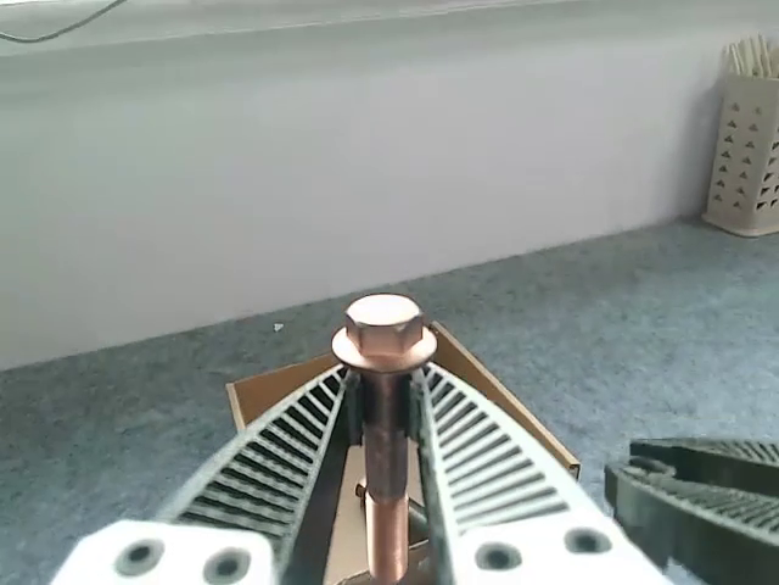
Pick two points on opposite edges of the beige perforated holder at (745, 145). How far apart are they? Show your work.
Actual span ≈ 16.7 cm
Edge pixels: (741, 76), (741, 234)
Apparent span = 234 − 76 = 158 px
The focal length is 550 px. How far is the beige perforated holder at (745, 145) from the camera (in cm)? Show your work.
Distance = focal length × actual span ÷ apparent span = 550 × 16.7 ÷ 158 = 58.1 cm
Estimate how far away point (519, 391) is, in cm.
40.5
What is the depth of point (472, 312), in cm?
50.4
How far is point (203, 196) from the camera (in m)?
0.464
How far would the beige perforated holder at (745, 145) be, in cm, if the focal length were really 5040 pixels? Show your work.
Distance = focal length × actual span ÷ apparent span = 5040 × 16.7 ÷ 158 = 532.7 cm
